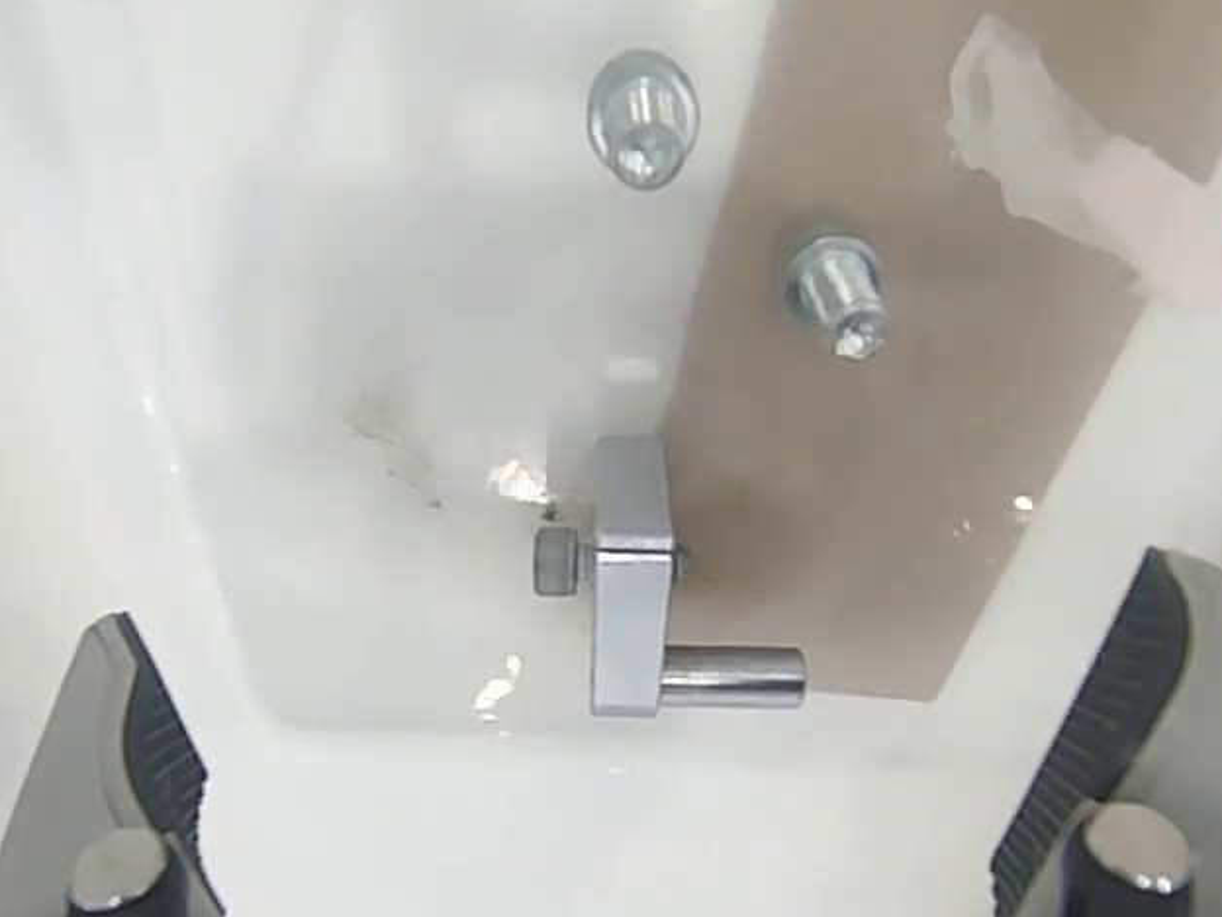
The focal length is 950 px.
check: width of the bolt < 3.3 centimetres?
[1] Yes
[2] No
[1]

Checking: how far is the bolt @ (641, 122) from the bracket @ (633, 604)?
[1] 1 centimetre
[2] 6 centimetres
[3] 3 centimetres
[2]

